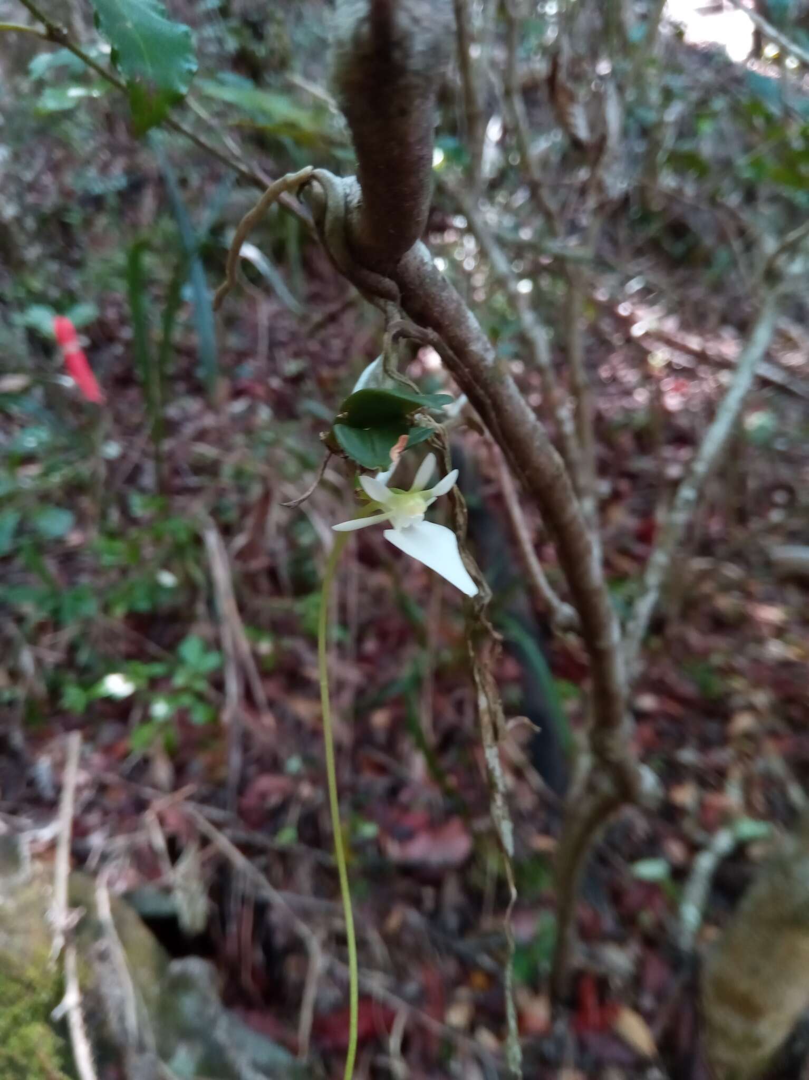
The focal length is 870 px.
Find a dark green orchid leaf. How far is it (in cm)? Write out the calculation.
Pixel: (386, 406)
Edge pixels: (340, 412), (451, 397)
Size in pixels = √((451 − 340)² + (412 − 397)²) = 112 px
Real size ≈ 2.4 cm
Distance = focal length × real size ÷ size in pixels = 870 × 2.4 ÷ 112 = 18.6 cm
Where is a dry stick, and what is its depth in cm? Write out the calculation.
Pixel: (699, 475)
Edge pixels: (627, 666), (773, 287)
Size in pixels = √((773 − 627)² + (666 − 287)²) = 406 px
Real size ≈ 23.1 cm
Distance = focal length × real size ÷ size in pixels = 870 × 23.1 ÷ 406 = 49.5 cm
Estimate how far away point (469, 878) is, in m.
0.623
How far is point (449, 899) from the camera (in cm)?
61.3
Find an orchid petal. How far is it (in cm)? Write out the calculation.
Pixel: (434, 552)
Edge pixels: (386, 529), (477, 586)
Size in pixels = √((477 − 386)² + (586 − 529)²) = 107 px
Real size ≈ 2.5 cm
Distance = focal length × real size ÷ size in pixels = 870 × 2.5 ÷ 107 = 20.3 cm
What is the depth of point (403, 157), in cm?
16.7
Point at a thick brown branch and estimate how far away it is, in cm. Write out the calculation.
Pixel: (524, 464)
Edge pixels: (420, 244), (623, 719)
Size in pixels = √((623 − 420)² + (719 − 244)²) = 517 px
Real size ≈ 15.4 cm
Distance = focal length × real size ÷ size in pixels = 870 × 15.4 ÷ 517 = 25.9 cm
